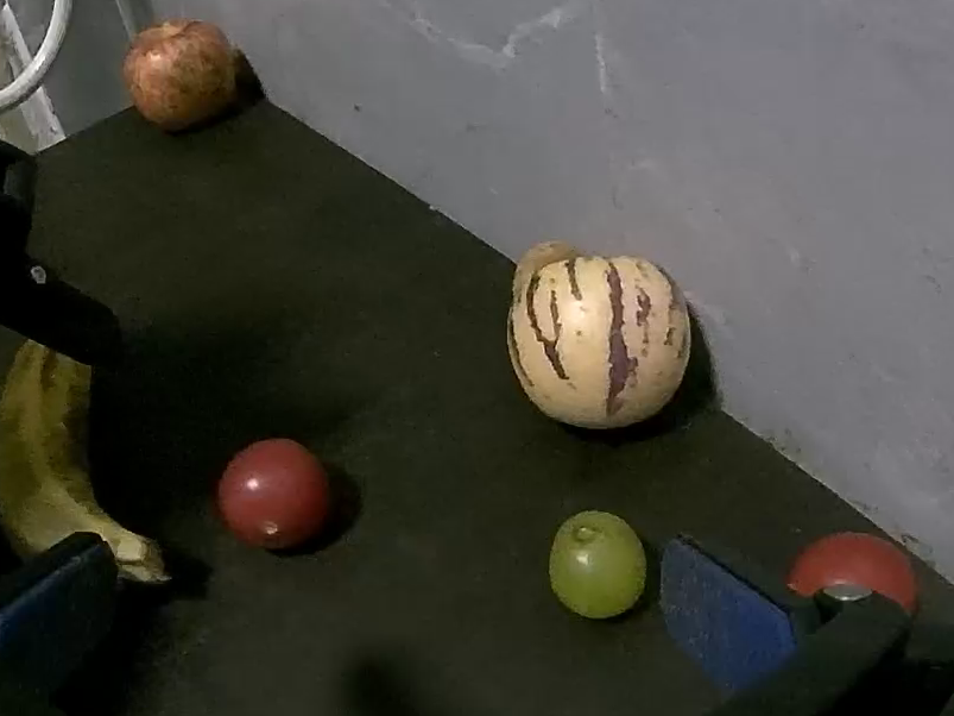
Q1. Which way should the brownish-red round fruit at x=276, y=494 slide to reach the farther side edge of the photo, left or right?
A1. right

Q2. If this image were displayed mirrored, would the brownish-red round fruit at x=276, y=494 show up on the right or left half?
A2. right

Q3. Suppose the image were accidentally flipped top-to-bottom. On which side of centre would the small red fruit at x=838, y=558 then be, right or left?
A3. right

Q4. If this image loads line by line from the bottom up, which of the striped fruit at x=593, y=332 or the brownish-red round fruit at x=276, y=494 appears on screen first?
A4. the brownish-red round fruit

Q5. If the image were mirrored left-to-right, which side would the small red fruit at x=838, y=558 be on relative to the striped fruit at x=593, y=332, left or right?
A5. left

